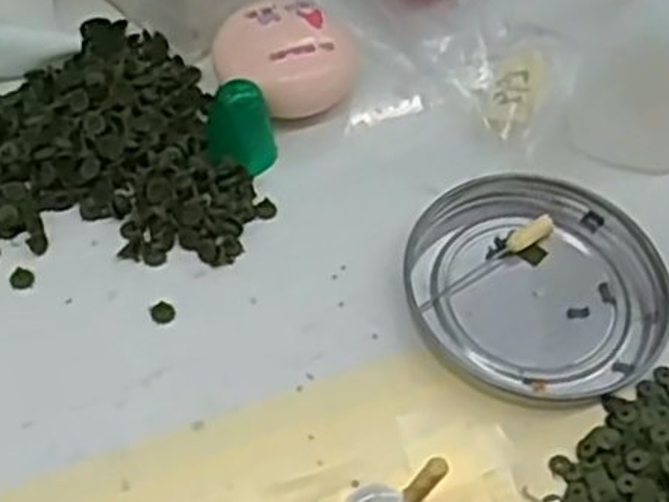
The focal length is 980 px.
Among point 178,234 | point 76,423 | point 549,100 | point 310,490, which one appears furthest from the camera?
point 549,100

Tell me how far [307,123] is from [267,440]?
118 millimetres

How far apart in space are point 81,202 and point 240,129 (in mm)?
56

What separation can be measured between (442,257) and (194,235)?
7.8 cm

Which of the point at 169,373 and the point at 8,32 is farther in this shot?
the point at 8,32

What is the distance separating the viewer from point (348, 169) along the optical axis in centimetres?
33.5

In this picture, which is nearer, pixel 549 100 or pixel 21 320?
pixel 21 320

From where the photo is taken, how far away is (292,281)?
0.306 m

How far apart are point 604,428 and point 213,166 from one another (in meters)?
0.144

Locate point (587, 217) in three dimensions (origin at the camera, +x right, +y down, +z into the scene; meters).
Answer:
(0.082, -0.011, 0.328)

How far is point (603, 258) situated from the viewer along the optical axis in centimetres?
32.0

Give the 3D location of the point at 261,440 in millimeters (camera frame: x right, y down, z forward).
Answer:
(-21, 53, 273)

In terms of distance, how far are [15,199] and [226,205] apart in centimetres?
6.7

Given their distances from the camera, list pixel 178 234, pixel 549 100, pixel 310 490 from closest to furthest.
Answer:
pixel 310 490 < pixel 178 234 < pixel 549 100

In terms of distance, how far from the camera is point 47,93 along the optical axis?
1.078 ft

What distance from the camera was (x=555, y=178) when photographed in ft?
1.093

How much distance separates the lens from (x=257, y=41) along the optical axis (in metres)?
0.332

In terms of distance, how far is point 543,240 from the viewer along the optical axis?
1.055 ft

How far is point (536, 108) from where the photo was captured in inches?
13.63

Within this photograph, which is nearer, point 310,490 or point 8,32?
point 310,490

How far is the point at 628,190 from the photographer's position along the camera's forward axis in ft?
1.101

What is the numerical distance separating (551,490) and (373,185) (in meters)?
0.116

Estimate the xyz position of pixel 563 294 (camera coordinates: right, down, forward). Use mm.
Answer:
(71, 14, 311)
